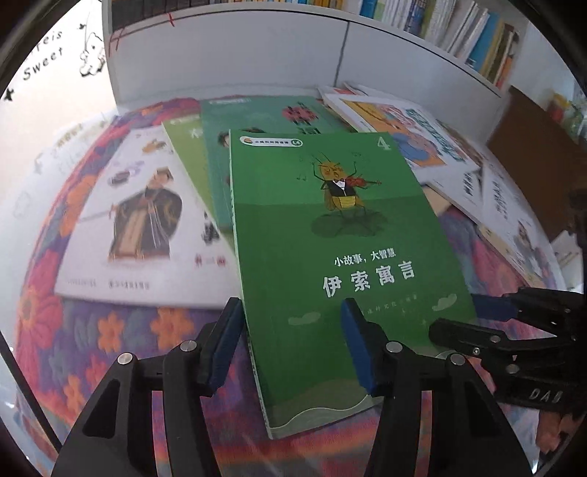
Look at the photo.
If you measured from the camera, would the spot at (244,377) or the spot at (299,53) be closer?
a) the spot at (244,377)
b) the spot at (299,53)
a
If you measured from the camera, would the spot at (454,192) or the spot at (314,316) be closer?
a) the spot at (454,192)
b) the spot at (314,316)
b
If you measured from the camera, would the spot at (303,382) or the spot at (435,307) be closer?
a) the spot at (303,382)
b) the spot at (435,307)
a
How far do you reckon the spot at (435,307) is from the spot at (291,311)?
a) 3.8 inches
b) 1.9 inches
a
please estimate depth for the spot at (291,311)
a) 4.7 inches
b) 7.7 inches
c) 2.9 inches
a
